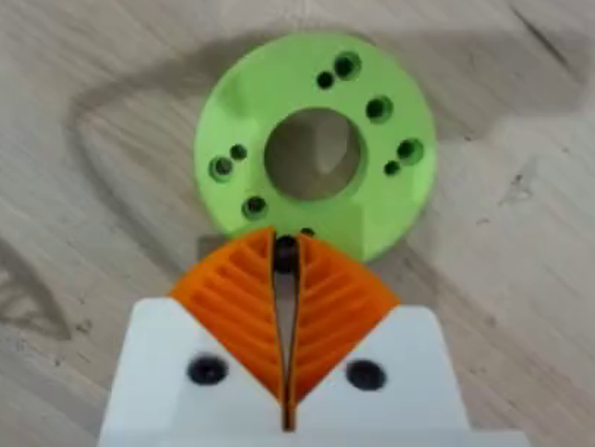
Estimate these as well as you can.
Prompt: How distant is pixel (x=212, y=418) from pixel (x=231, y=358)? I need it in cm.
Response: 1.9

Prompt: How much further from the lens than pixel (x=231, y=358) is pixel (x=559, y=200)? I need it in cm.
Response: 8.7

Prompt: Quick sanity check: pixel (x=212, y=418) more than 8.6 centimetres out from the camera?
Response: yes

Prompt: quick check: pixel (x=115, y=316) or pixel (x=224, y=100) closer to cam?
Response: pixel (x=224, y=100)

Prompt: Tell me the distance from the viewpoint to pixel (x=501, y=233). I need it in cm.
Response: 22.7

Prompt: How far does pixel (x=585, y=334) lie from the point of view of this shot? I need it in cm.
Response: 24.0

